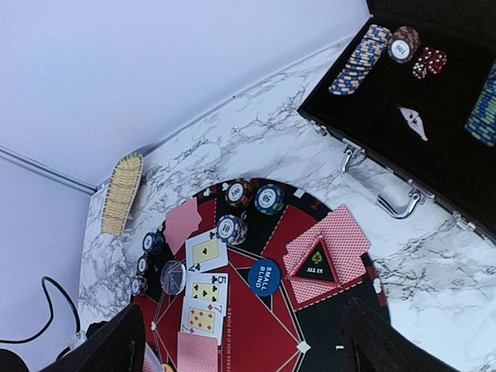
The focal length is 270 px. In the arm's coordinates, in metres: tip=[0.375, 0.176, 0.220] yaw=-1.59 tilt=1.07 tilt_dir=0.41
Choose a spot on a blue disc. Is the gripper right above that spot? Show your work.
Blue disc: pixel (264, 275)
Going straight down, the gripper lands at: (363, 304)
Offset right in the picture ≈ -0.120 m
Offset up in the picture ≈ 0.049 m
Picture right, in the arm's axes = (cos(yaw), sin(yaw)) = (cos(-1.59), sin(-1.59)) = (-0.019, -1.000)
Picture up, in the arm's axes = (-sin(yaw), cos(yaw)) = (1.000, -0.019)
Move = offset right * picture right + offset up * picture up = -0.120 * (-0.019, -1.000) + 0.049 * (1.000, -0.019) = (0.051, 0.119) m
Goal = tip + move = (0.375, 0.176) + (0.051, 0.119) = (0.426, 0.295) m
Distance to move = sqrt(0.051^2 + 0.119^2) = 0.129 m
Lined up (within 0.02 m)? 0.129 >= 0.02, so no
